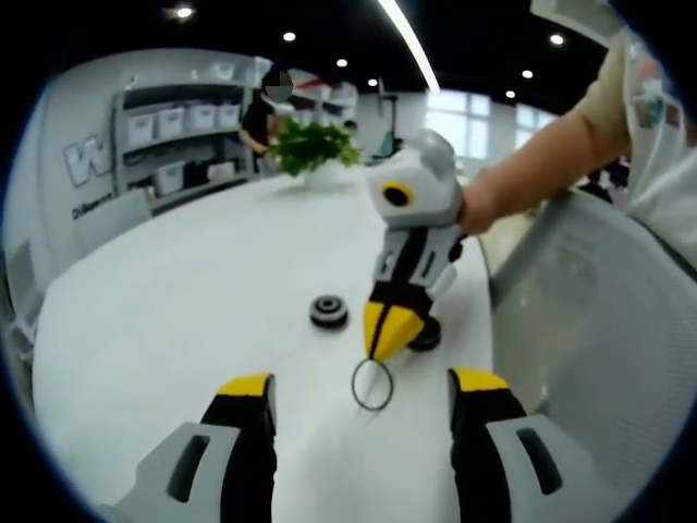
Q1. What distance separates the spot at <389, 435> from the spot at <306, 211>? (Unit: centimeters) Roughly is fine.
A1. 58

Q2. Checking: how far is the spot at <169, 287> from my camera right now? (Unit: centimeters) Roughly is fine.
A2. 29

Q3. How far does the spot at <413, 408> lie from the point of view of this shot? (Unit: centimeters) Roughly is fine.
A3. 16

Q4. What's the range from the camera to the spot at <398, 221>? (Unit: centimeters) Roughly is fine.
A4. 22

